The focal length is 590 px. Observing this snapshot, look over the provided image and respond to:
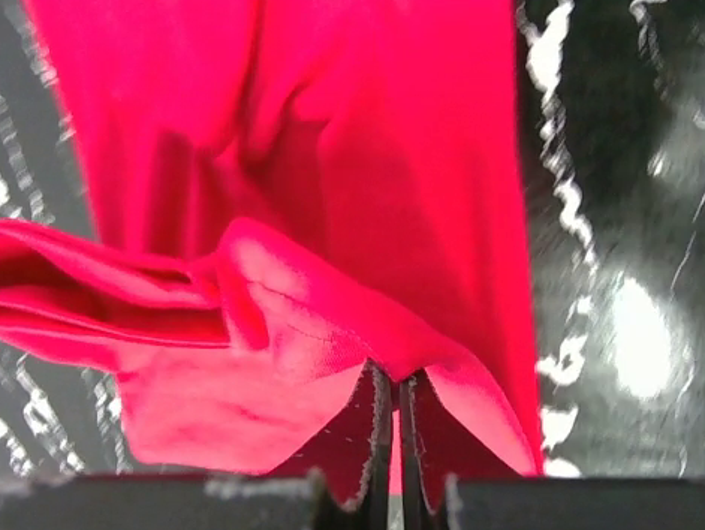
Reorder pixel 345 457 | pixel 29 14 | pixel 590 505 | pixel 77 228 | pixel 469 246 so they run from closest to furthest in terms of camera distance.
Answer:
pixel 590 505
pixel 345 457
pixel 469 246
pixel 29 14
pixel 77 228

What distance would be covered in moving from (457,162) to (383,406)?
0.136 m

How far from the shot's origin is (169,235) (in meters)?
0.277

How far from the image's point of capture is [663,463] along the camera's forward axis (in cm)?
23.8

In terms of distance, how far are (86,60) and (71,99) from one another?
28 millimetres

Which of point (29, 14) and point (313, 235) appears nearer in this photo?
point (313, 235)

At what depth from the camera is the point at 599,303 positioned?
0.748 feet

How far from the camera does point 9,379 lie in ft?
1.318

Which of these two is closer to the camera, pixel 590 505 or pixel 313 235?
pixel 590 505

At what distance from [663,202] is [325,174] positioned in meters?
0.131

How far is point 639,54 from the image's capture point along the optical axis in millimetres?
195

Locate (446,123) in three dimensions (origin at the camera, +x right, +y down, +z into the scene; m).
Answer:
(0.035, -0.053, 0.219)

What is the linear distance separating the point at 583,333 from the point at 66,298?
7.67 inches

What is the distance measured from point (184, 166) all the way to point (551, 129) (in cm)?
15.6

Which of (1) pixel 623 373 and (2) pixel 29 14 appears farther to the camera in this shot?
(2) pixel 29 14

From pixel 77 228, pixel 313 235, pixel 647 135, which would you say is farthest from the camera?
pixel 77 228

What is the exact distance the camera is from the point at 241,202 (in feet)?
0.851

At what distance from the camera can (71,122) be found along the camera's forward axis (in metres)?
0.303

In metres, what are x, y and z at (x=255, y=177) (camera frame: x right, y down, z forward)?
(-0.041, -0.037, 0.258)

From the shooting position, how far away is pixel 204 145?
0.257 meters

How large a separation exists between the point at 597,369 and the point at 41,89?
0.295 m

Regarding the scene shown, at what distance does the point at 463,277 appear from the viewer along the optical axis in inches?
9.26

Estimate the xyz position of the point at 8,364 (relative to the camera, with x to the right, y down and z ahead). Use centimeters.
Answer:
(-22.4, 6.5, 39.6)
